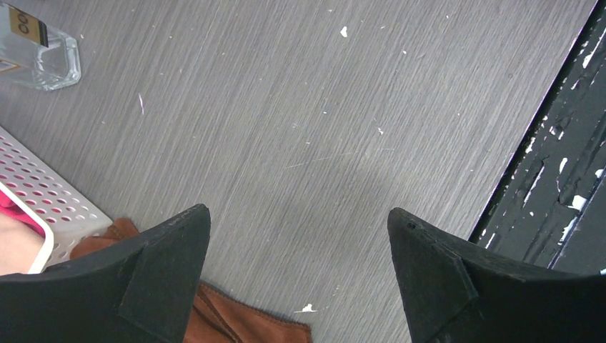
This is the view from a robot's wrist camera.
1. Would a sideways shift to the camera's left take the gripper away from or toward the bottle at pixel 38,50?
toward
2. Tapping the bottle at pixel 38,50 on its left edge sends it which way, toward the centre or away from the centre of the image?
toward the centre
